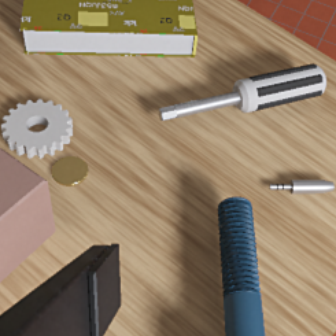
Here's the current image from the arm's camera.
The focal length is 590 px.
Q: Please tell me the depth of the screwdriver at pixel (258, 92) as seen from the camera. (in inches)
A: roughly 15.0 inches
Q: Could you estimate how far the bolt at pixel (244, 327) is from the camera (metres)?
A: roughly 0.280 metres
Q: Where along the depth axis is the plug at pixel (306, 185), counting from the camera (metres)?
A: roughly 0.355 metres
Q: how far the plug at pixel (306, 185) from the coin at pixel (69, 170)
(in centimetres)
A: roughly 14.4 centimetres
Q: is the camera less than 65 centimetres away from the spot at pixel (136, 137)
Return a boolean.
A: true
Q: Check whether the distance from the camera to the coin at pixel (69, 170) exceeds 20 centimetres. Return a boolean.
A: true
